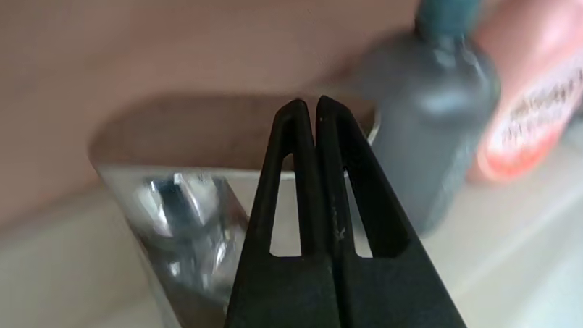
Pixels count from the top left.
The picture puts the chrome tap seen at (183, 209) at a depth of 0.166 metres.
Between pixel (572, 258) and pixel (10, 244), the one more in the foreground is pixel (10, 244).
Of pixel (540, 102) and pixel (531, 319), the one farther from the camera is pixel (531, 319).
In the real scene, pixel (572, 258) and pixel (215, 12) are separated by 0.315 metres, point to point.
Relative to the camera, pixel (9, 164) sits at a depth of 0.204 metres.
